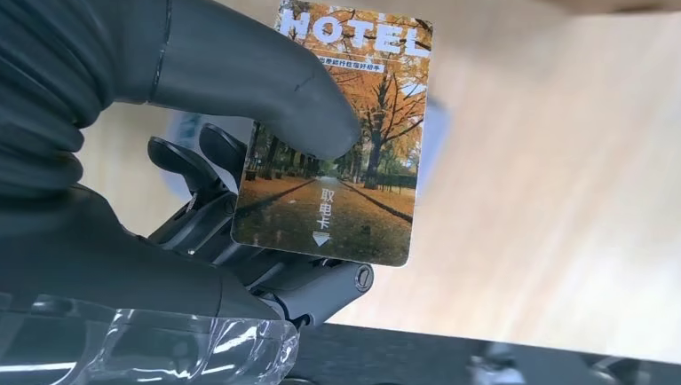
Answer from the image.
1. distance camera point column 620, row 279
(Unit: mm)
The camera is 301 mm from point column 620, row 279.
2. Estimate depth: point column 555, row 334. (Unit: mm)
I'd estimate 311 mm.
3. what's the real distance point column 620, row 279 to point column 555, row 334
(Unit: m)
Roughly 0.067 m in a straight line.
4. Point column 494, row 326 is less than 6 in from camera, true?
No.
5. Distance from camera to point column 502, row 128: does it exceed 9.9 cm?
Yes.
